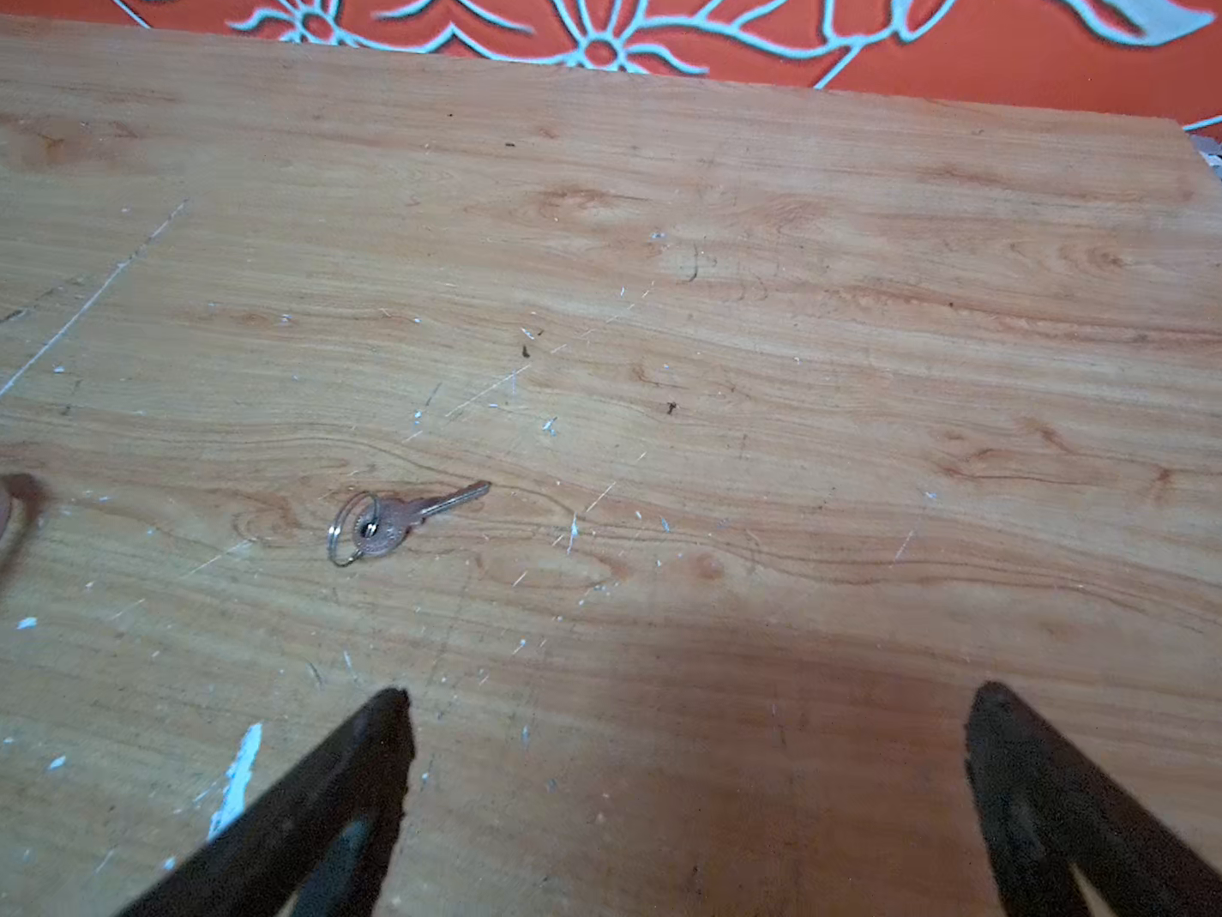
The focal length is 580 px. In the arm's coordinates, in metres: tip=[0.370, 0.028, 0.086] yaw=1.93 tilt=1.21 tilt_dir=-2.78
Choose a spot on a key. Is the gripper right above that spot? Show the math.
Key: at (381, 528)
Spot straight below the gripper: (684, 799)
Offset right in the picture ≈ -0.102 m
Offset up in the picture ≈ 0.072 m
Picture right, in the arm's axes = (cos(yaw), sin(yaw)) = (cos(1.93), sin(1.93)) = (-0.352, 0.936)
Picture up, in the arm's axes = (-sin(yaw), cos(yaw)) = (-0.936, -0.352)
Move = offset right · picture right + offset up · picture up = -0.102 · (-0.352, 0.936) + 0.072 · (-0.936, -0.352) = (-0.031, -0.121) m
New position = tip + move = (0.370, 0.028) + (-0.031, -0.121) = (0.339, -0.093) m
Length of the move = √((-0.031)² + (-0.121)²) = 0.125 m
Lined up (within 0.02 m)? 0.125 ≥ 0.02, so no
